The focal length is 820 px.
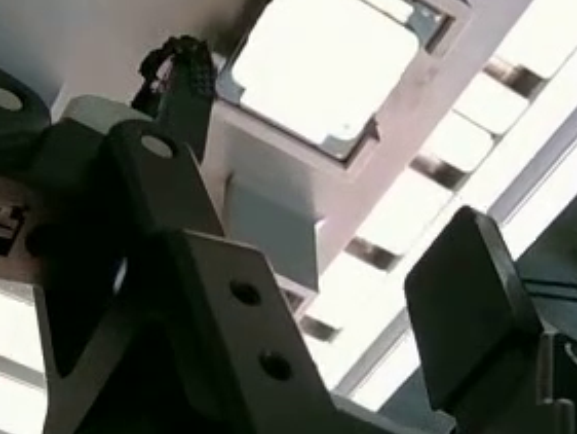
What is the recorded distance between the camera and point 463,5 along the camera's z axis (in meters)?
0.23

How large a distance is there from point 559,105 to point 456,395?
15.5 cm

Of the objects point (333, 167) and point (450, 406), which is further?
point (333, 167)

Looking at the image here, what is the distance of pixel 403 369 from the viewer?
324mm

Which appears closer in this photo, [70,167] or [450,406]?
[70,167]

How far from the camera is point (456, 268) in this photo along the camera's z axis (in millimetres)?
152

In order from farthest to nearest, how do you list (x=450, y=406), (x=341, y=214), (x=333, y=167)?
(x=341, y=214) > (x=333, y=167) > (x=450, y=406)

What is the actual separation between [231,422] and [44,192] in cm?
4.5

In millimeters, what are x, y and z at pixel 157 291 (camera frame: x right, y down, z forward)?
(-15, 8, 93)

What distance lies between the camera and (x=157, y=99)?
136mm

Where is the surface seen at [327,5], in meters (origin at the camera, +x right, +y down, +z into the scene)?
(0.011, -0.057, 0.221)

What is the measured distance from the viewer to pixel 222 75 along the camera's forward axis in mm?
235

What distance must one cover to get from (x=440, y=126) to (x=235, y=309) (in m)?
0.19

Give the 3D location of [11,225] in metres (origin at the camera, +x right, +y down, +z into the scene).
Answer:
(-0.036, 0.001, 0.105)

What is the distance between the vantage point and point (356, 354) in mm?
320

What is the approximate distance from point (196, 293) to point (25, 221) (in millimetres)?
31

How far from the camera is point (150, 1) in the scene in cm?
23.6

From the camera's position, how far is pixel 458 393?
137 millimetres

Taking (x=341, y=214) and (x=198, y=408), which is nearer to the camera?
(x=198, y=408)

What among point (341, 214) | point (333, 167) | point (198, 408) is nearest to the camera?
point (198, 408)

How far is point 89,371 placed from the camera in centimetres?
10.4

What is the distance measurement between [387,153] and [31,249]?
171 millimetres

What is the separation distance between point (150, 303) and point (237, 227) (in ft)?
0.51
